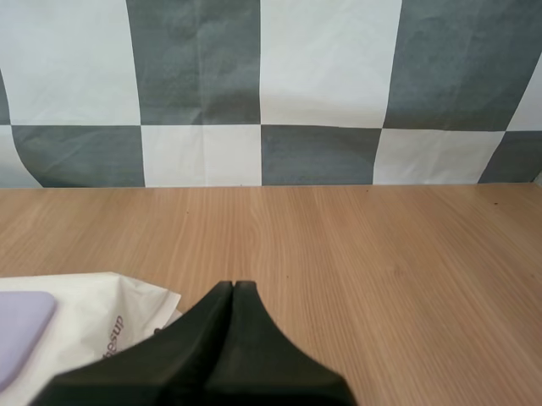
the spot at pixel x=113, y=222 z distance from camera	37.1 centimeters
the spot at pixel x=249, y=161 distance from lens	44.3 centimeters
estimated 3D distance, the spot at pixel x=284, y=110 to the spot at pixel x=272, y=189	10.4 centimeters
